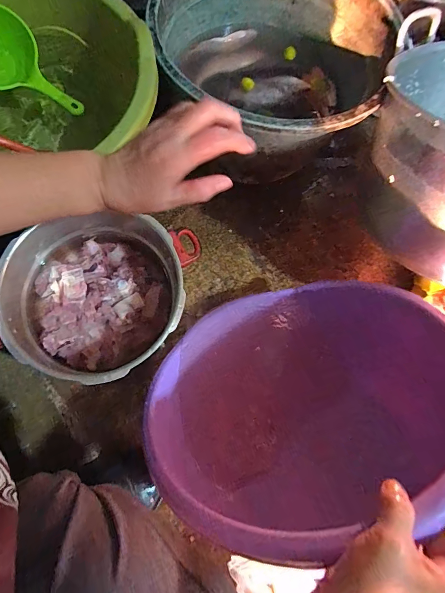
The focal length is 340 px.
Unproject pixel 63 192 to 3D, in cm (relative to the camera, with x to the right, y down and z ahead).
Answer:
(-14.6, -9.6, 28.5)

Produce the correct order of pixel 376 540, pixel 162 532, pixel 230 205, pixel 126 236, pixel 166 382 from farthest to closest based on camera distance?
pixel 230 205 → pixel 126 236 → pixel 166 382 → pixel 376 540 → pixel 162 532

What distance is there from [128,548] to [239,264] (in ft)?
1.989

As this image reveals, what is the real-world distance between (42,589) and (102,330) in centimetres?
47.0

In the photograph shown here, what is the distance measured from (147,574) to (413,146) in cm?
55.3

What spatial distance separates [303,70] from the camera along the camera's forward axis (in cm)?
83.3

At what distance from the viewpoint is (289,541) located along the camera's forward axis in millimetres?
338

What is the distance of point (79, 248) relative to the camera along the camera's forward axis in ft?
2.180

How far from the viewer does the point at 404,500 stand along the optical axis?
324 mm

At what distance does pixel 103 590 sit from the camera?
193 millimetres

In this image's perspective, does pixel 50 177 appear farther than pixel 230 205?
No

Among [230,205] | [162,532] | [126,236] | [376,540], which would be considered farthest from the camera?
[230,205]

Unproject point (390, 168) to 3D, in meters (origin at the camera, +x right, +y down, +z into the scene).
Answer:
(0.243, -0.197, 0.532)

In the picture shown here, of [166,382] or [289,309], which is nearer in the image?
[166,382]

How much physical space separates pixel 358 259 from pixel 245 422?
451mm

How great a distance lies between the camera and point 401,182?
524mm

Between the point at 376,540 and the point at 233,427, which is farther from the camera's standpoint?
the point at 233,427

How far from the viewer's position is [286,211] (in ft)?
2.697

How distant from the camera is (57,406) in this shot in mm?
616

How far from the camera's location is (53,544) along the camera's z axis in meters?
0.215

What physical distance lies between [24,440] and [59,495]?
1.359ft

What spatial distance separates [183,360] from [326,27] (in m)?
0.810

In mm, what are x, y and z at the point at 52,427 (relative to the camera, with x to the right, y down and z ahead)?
(-308, 228, 603)
